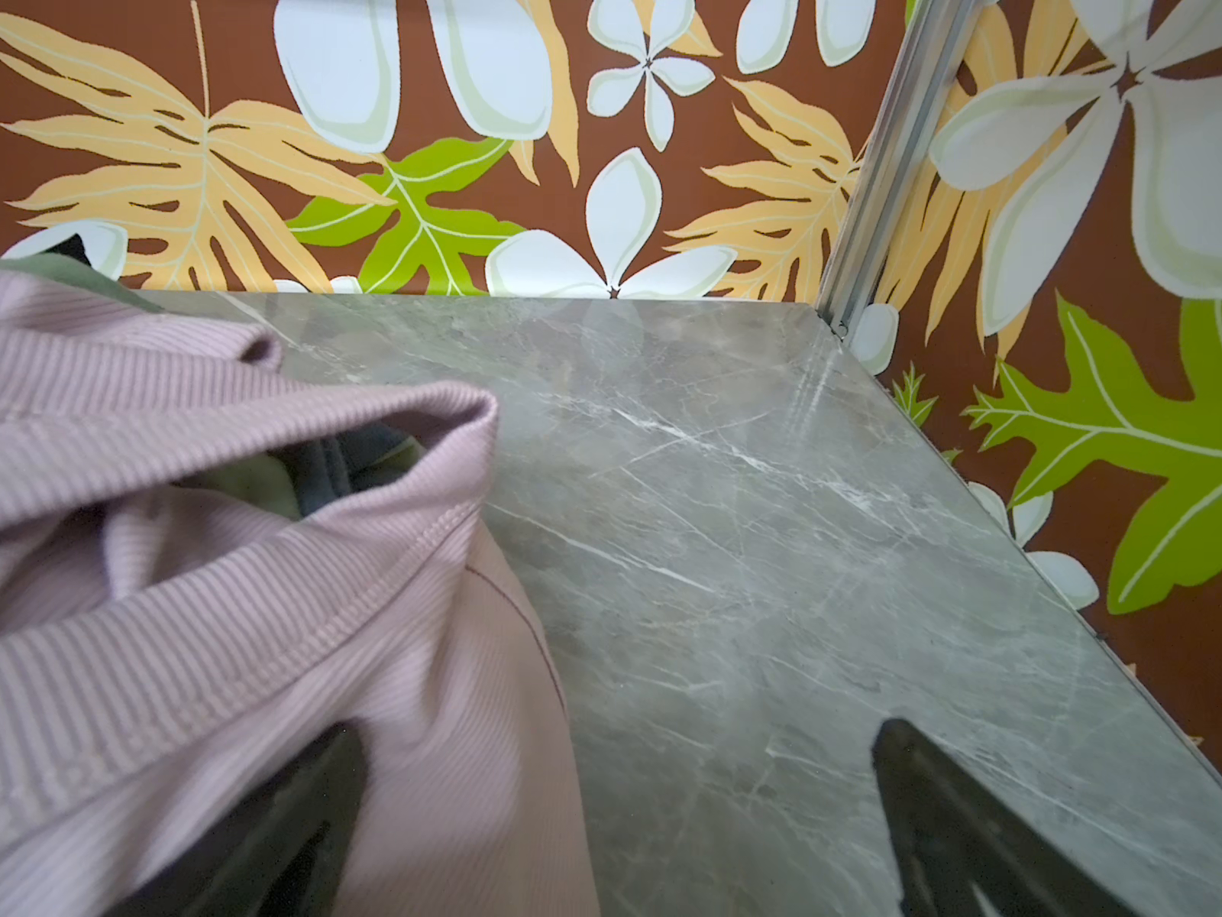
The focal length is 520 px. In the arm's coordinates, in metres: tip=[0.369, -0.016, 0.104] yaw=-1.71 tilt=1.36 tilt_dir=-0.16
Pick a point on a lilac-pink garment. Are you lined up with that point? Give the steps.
Lilac-pink garment: at (130, 635)
Where the gripper would land if lowered straight down: (587, 899)
Gap right in the picture ≈ -0.071 m
Gap up in the picture ≈ 0.001 m
Picture right, in the arm's axes = (cos(yaw), sin(yaw)) = (cos(-1.71), sin(-1.71)) = (-0.139, -0.990)
Picture up, in the arm's axes = (-sin(yaw), cos(yaw)) = (0.990, -0.139)
Move = gap right × picture right + gap up × picture up = -0.071 × (-0.139, -0.990) + 0.001 × (0.990, -0.139) = (0.011, 0.070) m
New position = tip + move = (0.369, -0.016) + (0.011, 0.070) = (0.380, 0.054) m
Distance to move = √(0.011² + 0.070²) = 0.071 m
Lined up (within 0.02 m)? 0.071 ≥ 0.02, so no
